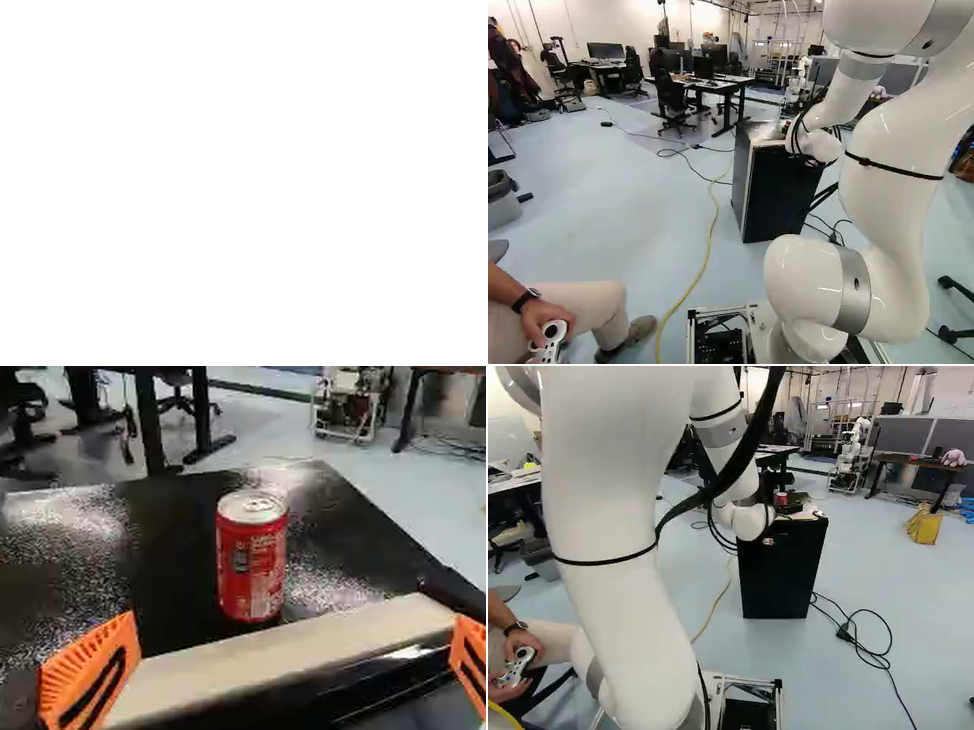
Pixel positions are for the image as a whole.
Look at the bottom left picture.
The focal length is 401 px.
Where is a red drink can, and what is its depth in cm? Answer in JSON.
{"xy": [252, 558], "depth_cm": 31.1}
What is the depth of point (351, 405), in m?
2.96
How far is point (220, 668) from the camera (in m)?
0.31
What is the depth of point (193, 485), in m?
0.58
